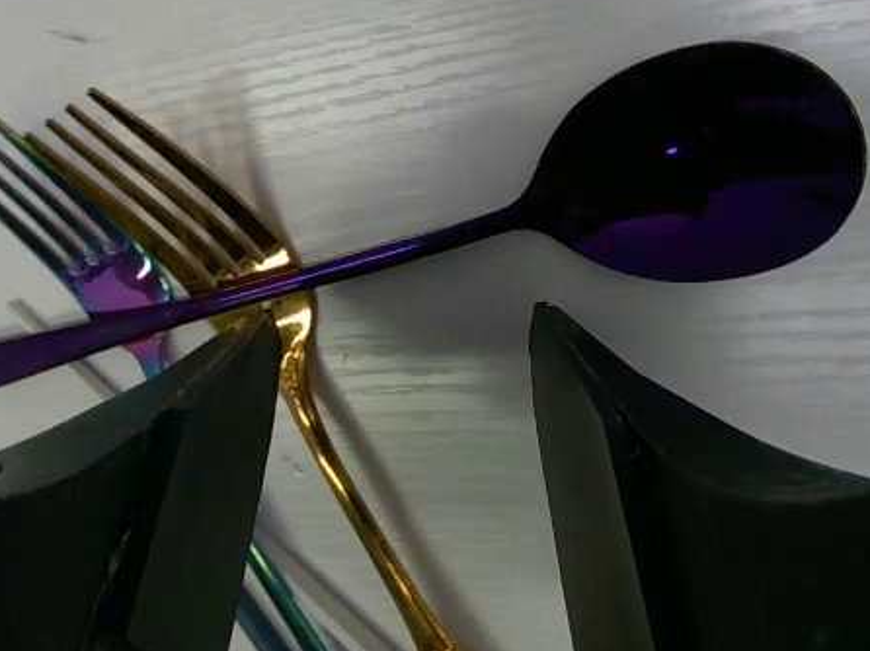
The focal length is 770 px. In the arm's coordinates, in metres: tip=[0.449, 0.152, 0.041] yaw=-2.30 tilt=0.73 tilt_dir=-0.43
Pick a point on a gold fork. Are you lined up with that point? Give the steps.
Gold fork: pixel (225, 248)
Spot straight below the gripper: (417, 312)
Gap right in the picture ≈ -0.042 m
Gap up in the picture ≈ 0.012 m
Picture right, in the arm's axes = (cos(yaw), sin(yaw)) = (cos(-2.30), sin(-2.30)) = (-0.666, -0.746)
Picture up, in the arm's axes = (-sin(yaw), cos(yaw)) = (0.746, -0.666)
Move = gap right × picture right + gap up × picture up = -0.042 × (-0.666, -0.746) + 0.012 × (0.746, -0.666) = (0.037, 0.023) m
New position = tip + move = (0.449, 0.152) + (0.037, 0.023) = (0.486, 0.175) m
Length of the move = √(0.037² + 0.023²) = 0.044 m
Lined up (within 0.02 m)? 0.044 ≥ 0.02, so no
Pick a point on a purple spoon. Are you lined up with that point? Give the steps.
Purple spoon: pixel (711, 162)
Spot straight below the gripper: (417, 312)
Gap right in the picture ≈ 0.054 m
Gap up in the picture ≈ 0.032 m
Picture right, in the arm's axes = (cos(yaw), sin(yaw)) = (cos(-2.30), sin(-2.30)) = (-0.666, -0.746)
Picture up, in the arm's axes = (-sin(yaw), cos(yaw)) = (0.746, -0.666)
Move = gap right × picture right + gap up × picture up = 0.054 × (-0.666, -0.746) + 0.032 × (0.746, -0.666) = (-0.012, -0.062) m
New position = tip + move = (0.449, 0.152) + (-0.012, -0.062) = (0.437, 0.090) m
Length of the move = √((-0.012)² + (-0.062)²) = 0.063 m
Lined up (within 0.02 m)? 0.063 ≥ 0.02, so no
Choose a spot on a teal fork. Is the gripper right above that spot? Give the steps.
Teal fork: pixel (38, 191)
Spot straight below the gripper: (417, 312)
Gap right in the picture ≈ -0.087 m
Gap up in the picture ≈ 0.024 m
Picture right, in the arm's axes = (cos(yaw), sin(yaw)) = (cos(-2.30), sin(-2.30)) = (-0.666, -0.746)
Picture up, in the arm's axes = (-sin(yaw), cos(yaw)) = (0.746, -0.666)
Move = gap right × picture right + gap up × picture up = -0.087 × (-0.666, -0.746) + 0.024 × (0.746, -0.666) = (0.076, 0.049) m
New position = tip + move = (0.449, 0.152) + (0.076, 0.049) = (0.525, 0.201) m
Length of the move = √(0.076² + 0.049²) = 0.090 m
Lined up (within 0.02 m)? 0.090 ≥ 0.02, so no
